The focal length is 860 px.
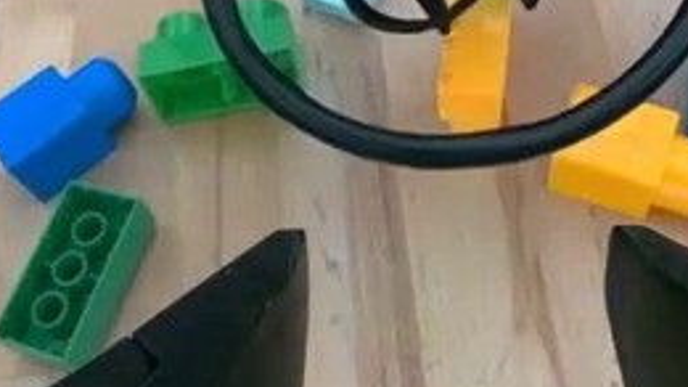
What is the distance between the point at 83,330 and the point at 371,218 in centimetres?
11.2

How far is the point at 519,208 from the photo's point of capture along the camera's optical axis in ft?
1.060

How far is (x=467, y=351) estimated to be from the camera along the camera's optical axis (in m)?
0.304

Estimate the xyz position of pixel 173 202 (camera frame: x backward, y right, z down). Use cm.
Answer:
(-34.8, -6.8, 0.3)

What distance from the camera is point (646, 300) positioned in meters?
0.092

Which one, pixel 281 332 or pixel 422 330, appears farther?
pixel 422 330

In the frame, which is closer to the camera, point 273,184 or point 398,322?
point 398,322

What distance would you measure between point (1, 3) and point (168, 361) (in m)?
0.385

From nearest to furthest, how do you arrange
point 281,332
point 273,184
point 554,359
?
1. point 281,332
2. point 554,359
3. point 273,184

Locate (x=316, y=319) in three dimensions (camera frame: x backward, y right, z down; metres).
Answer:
(-0.318, -0.010, 0.045)

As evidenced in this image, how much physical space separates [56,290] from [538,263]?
0.585 feet

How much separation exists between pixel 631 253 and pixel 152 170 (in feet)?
0.929

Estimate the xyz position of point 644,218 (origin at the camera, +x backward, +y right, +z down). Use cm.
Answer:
(-31.3, 11.1, 0.9)

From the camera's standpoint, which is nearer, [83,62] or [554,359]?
[554,359]

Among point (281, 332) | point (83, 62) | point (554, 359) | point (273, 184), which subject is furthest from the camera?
point (83, 62)

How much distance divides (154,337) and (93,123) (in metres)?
0.284

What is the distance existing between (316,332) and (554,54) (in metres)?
0.149

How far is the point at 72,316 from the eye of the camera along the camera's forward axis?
31.6cm

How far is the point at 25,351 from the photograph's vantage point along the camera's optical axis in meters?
0.309

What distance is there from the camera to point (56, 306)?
0.319 m

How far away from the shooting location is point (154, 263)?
33.8cm

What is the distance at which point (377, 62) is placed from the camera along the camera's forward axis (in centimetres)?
36.1

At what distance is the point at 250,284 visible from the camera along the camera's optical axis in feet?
0.287
